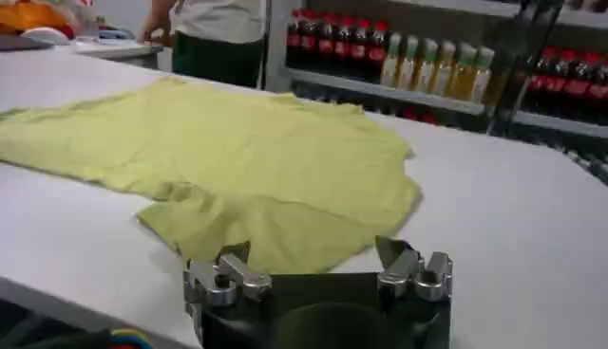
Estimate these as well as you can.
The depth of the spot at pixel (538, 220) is three hundred sixty-three millimetres.
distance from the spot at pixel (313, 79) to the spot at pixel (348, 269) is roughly one thousand two hundred forty-eight millimetres
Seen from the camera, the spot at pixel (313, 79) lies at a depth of one thousand three hundred eighty-eight millimetres.
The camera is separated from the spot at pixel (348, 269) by two hundred fifty-three millimetres.
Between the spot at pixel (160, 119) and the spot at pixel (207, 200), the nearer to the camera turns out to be the spot at pixel (207, 200).
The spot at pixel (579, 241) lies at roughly three hundred thirty-four millimetres from the camera.
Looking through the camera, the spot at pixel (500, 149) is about five hundred seventy-four millimetres away.
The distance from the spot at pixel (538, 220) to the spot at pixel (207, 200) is three hundred seventy-one millimetres.
